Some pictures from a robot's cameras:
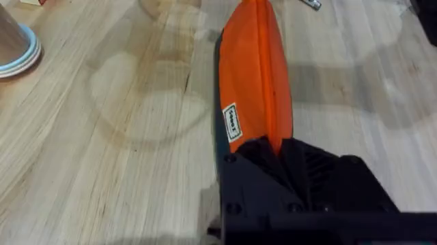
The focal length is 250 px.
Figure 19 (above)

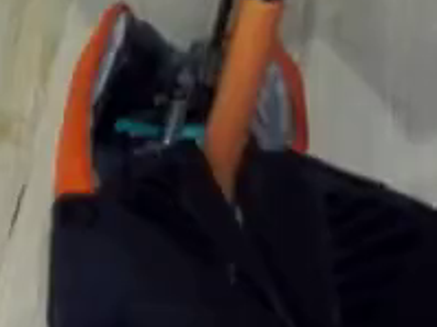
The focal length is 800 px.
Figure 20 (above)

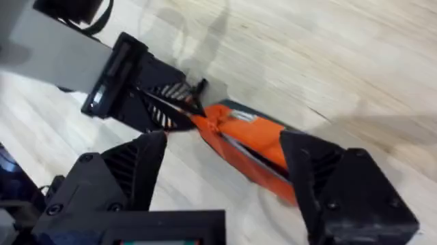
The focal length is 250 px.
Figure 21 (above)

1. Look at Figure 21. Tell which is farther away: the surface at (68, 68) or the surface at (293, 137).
surface at (68, 68)
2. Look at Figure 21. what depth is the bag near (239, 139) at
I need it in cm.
27.9
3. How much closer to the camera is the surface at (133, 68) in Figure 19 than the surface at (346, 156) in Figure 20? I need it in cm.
10.9
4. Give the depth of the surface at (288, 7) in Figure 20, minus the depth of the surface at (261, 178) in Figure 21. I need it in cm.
16.7
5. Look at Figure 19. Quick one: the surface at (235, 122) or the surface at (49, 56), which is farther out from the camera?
surface at (49, 56)
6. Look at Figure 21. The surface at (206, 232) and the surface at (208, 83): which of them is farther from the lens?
surface at (208, 83)
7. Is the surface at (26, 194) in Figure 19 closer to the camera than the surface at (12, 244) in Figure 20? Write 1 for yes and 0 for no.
1
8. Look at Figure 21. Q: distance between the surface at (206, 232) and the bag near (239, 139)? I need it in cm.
18.9
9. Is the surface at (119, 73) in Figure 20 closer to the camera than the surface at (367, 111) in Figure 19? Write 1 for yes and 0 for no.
0
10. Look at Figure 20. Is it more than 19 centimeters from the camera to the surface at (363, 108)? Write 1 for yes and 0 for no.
1
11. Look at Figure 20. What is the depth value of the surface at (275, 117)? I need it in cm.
35.6
